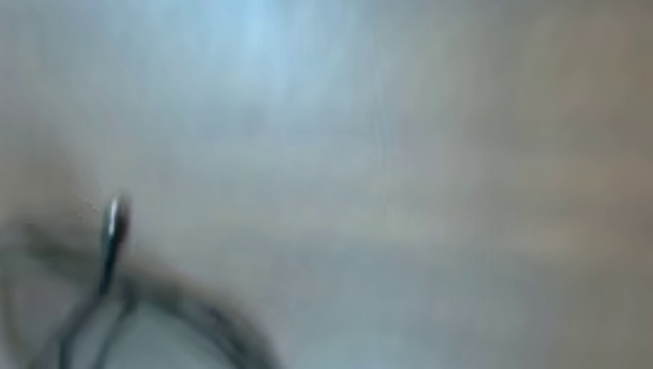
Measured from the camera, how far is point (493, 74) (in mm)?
314

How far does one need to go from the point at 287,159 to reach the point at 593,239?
0.141m

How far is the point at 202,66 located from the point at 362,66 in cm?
8.6

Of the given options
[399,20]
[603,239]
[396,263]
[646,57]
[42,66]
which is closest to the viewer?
[646,57]

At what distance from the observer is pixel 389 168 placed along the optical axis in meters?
0.346

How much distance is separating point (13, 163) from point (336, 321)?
216 mm

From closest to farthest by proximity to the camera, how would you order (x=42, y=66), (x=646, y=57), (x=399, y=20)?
(x=646, y=57) < (x=399, y=20) < (x=42, y=66)

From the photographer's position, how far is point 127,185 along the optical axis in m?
0.422

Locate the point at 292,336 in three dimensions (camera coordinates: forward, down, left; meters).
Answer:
(0.392, 0.073, 0.016)

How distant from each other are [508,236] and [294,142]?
10.7 cm

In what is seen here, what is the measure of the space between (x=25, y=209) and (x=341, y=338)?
20.8 cm

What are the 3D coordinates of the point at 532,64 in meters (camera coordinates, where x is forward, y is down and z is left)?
(0.306, -0.048, -0.082)

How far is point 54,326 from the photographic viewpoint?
0.472 meters

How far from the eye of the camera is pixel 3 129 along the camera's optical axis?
18.09 inches

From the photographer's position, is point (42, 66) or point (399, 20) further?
point (42, 66)

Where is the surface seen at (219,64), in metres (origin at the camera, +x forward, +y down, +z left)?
(0.377, -0.058, 0.051)

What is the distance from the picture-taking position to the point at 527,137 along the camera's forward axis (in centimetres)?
31.3

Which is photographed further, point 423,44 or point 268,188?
point 268,188

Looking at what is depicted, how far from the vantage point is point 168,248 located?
16.45 inches

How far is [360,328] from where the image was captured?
372 millimetres

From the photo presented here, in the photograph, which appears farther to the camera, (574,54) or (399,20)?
(399,20)

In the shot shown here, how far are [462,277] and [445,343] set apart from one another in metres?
0.032

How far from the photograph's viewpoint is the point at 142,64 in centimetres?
40.0
